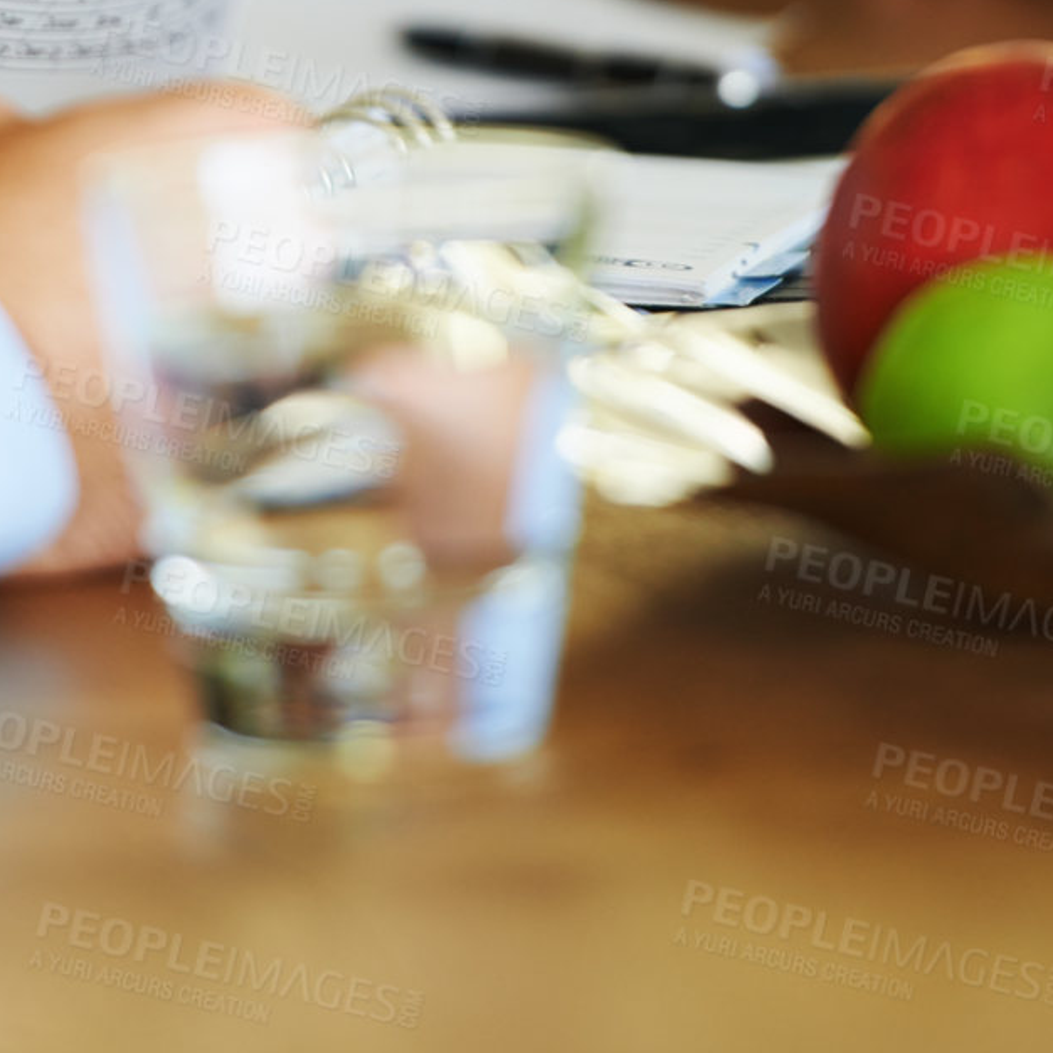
Input: width of the glass of water?
Output: That'd be about 0.078 metres.
Input: Measured side to side, is the black pen larger than 0.021 metres? Yes or no?
Output: No
Input: Given the black pen and the glass of water, return the one closer to the camera.
Output: The glass of water, I think.
